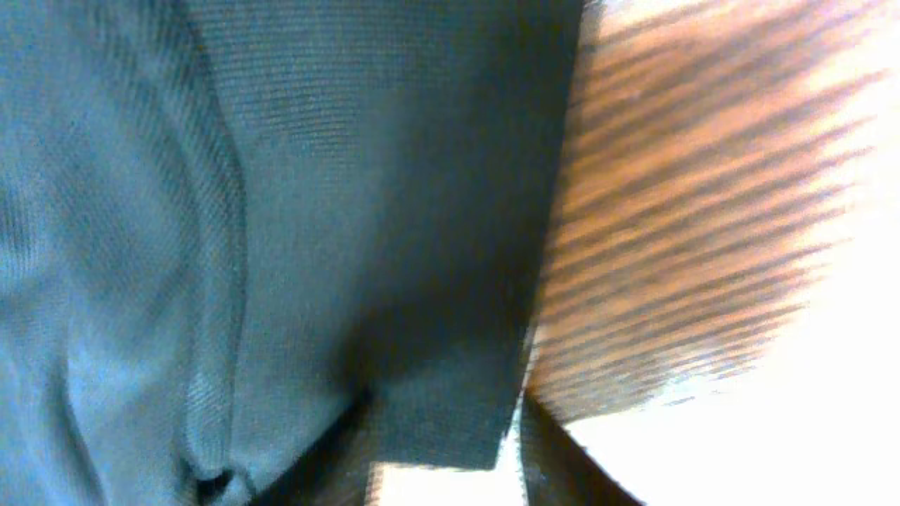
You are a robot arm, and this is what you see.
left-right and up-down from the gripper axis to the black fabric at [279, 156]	Left: 2.7 centimeters, then up: 5.4 centimeters
